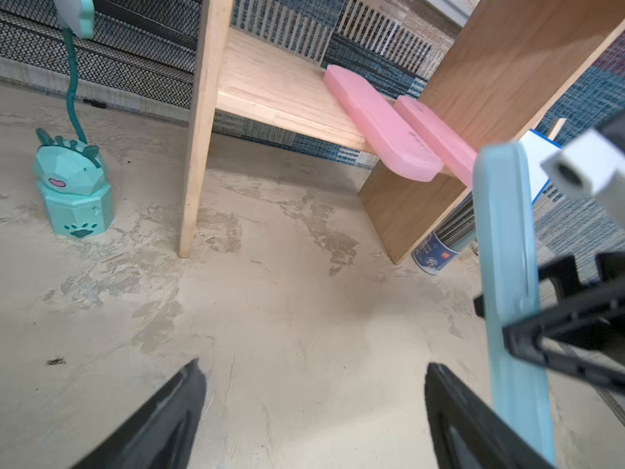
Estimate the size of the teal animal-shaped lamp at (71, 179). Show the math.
True size ≈ 10.0 cm
Endpoints: (64, 140), (83, 236)
Size in pixels = √((83 - 64)² + (236 - 140)²) = 98 px
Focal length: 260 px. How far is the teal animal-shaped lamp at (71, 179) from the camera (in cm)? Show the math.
Depth = focal length × true size / size in pixels = 260 × 10.0 / 98 = 26.5 cm
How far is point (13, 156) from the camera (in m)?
0.342
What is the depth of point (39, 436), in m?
0.198
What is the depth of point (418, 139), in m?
0.302
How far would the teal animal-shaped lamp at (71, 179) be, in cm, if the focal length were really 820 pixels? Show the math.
Depth = focal length × true size / size in pixels = 820 × 10.0 / 98 = 83.7 cm
